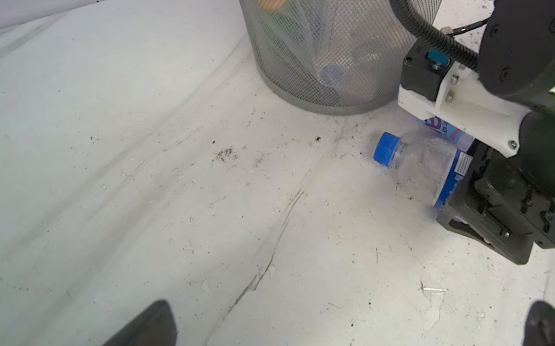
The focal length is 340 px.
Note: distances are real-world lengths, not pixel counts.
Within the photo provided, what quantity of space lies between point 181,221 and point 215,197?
36mm

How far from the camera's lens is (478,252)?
1.010 feet

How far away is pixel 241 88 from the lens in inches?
16.95

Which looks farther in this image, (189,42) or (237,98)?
(189,42)

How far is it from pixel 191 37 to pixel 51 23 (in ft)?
0.600

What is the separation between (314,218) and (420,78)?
16.9 cm

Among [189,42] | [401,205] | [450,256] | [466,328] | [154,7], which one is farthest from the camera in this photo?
[154,7]

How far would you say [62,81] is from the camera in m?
0.460

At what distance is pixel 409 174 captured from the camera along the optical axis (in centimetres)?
34.7

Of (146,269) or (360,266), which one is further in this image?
(146,269)

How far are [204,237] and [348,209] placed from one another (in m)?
0.136

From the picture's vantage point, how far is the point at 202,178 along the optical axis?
0.379 m

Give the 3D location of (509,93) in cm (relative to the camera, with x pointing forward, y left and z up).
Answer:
(12.5, -9.6, 3.0)

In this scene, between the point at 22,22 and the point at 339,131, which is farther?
the point at 22,22

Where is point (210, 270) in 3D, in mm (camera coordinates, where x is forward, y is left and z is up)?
(336, 53, -77)

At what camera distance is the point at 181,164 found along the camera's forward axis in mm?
389

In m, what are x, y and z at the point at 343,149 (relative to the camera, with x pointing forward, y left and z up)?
(0.376, -0.074, 0.025)

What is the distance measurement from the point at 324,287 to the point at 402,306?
0.069 m

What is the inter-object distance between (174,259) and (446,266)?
244 millimetres

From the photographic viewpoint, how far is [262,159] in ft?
1.251

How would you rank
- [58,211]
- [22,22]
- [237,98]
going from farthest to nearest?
[22,22], [237,98], [58,211]

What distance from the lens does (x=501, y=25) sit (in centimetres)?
13.7

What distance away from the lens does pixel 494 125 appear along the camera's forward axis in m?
0.203
